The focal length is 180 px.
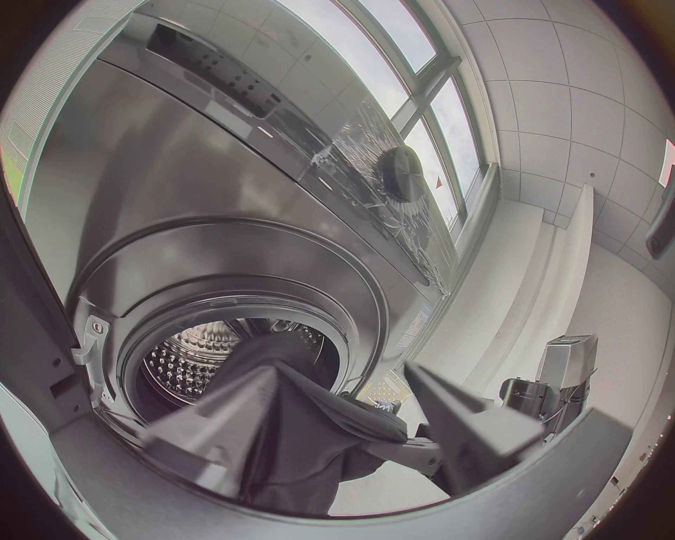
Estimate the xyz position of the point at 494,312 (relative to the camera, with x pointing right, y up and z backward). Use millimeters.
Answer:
(1799, -498, -1667)

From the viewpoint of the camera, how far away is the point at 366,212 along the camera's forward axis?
0.550 ft

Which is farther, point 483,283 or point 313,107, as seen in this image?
point 483,283

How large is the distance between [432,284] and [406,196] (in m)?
0.200

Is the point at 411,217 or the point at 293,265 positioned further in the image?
the point at 411,217

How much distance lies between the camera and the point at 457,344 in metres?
1.830

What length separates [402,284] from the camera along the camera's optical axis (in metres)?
0.252

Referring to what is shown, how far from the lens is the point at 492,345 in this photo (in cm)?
166.8

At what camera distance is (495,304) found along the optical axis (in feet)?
5.533

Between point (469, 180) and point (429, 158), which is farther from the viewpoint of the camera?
point (469, 180)

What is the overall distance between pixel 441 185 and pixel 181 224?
6.223 feet

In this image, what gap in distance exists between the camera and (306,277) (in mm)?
177

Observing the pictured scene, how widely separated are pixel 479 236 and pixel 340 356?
7.719 feet

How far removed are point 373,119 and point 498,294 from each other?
2.453 metres

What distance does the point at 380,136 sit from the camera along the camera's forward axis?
147 mm

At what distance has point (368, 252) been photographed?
7.57 inches

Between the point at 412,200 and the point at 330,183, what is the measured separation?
3.44 inches

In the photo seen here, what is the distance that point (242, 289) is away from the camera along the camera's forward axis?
0.477ft

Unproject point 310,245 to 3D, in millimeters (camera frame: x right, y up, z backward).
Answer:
(-24, 21, -162)

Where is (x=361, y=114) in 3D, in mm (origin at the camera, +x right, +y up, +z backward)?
(21, 136, -129)

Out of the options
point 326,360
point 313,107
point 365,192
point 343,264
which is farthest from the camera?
point 326,360

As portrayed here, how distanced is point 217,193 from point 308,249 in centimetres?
8.7

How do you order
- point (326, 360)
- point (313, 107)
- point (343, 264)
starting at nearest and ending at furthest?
point (313, 107) → point (343, 264) → point (326, 360)
